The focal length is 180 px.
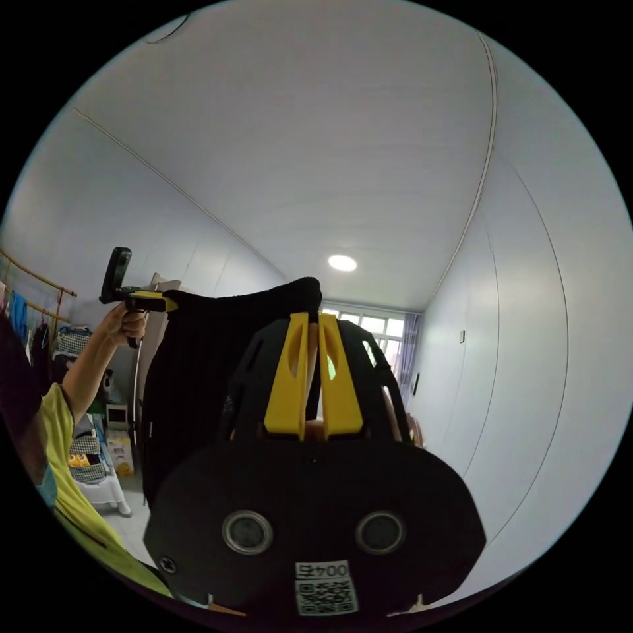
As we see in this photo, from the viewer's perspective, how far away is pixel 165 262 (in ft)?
5.374

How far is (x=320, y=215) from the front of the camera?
183.5cm

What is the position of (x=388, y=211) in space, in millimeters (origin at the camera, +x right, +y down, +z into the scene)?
(710, -1091, 1566)

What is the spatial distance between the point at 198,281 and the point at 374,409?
2.580 meters

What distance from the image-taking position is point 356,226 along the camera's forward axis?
1873mm

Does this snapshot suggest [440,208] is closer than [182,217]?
Yes

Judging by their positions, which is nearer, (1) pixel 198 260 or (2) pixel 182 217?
(2) pixel 182 217

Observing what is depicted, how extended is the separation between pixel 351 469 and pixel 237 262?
9.418ft

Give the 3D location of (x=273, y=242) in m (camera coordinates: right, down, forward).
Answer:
(-0.641, -1.110, 2.450)

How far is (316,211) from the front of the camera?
1.790 metres

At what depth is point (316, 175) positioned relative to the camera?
1354 millimetres

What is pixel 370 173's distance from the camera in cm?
120.1

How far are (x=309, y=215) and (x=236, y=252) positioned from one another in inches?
49.72

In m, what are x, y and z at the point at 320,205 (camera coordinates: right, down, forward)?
(0.030, -1.202, 1.699)

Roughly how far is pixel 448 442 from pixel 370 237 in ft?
7.229

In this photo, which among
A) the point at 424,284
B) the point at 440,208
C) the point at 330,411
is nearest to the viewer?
the point at 330,411

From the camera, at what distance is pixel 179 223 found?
1.631 metres

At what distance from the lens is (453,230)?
57.81 inches

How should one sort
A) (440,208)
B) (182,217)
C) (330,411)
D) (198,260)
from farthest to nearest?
1. (198,260)
2. (182,217)
3. (440,208)
4. (330,411)

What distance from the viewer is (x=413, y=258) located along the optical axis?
2103 millimetres

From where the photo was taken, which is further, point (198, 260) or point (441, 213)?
point (198, 260)

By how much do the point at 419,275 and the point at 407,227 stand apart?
919 millimetres

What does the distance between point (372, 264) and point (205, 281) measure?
7.552ft
